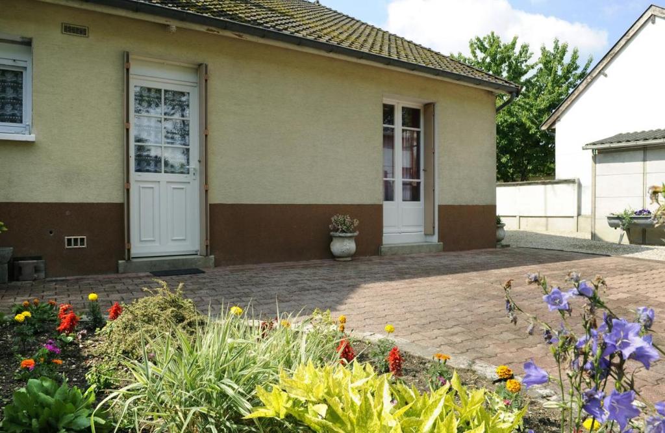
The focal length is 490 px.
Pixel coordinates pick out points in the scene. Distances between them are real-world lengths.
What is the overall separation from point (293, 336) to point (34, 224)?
4833 millimetres

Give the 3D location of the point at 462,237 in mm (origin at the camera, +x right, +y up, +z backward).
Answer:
(2629, -426, -9852)

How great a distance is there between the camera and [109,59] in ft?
20.4

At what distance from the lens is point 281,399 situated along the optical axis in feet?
4.94

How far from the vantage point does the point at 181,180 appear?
22.7 feet

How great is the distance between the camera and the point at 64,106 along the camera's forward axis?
5973 millimetres

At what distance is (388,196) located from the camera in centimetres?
917

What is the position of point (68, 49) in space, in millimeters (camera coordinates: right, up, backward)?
(-3225, 2043, -5961)

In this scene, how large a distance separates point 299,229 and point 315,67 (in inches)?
104

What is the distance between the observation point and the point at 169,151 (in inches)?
271

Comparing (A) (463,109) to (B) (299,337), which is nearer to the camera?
(B) (299,337)

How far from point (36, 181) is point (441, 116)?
273 inches

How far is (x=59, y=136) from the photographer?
5.95 meters

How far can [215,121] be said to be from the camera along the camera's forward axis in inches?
274

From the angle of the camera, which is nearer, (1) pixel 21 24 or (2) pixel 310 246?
(1) pixel 21 24

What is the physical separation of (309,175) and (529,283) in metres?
6.58

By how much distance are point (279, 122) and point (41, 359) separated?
5.70 metres

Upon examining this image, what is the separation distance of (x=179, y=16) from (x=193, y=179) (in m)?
2.17

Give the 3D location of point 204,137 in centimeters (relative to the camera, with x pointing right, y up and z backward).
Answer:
(-181, 111, -687)

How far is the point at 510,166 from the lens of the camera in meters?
32.4

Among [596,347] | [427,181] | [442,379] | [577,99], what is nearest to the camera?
[596,347]

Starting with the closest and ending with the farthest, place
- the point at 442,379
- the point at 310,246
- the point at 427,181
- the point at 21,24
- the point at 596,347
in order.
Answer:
1. the point at 596,347
2. the point at 442,379
3. the point at 21,24
4. the point at 310,246
5. the point at 427,181

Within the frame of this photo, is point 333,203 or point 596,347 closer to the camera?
point 596,347
